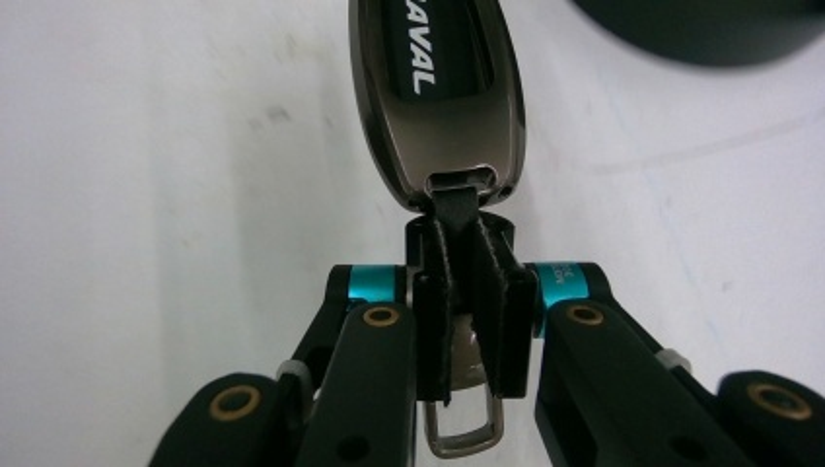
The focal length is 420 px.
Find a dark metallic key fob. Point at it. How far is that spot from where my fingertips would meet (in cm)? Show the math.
Where the fingertips would meet: pixel (445, 257), depth ~ 11.2 cm
Dark metallic key fob: pixel (434, 57), depth ~ 9.3 cm
Ahead = object depth - fingertip depth = 9.3 - 11.2 = -1.9 cm
Right of the fingertips ~ -0.4 cm
Down from the fingertips ~ -4.5 cm
Total distance = sqrt(ahead**2 + right**2 + down**2) = sqrt((-1.9)**2 + (-0.4)**2 + (-4.5)**2) = 4.9 cm
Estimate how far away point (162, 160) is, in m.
0.163
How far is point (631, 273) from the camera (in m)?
0.160
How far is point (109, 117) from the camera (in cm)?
16.7
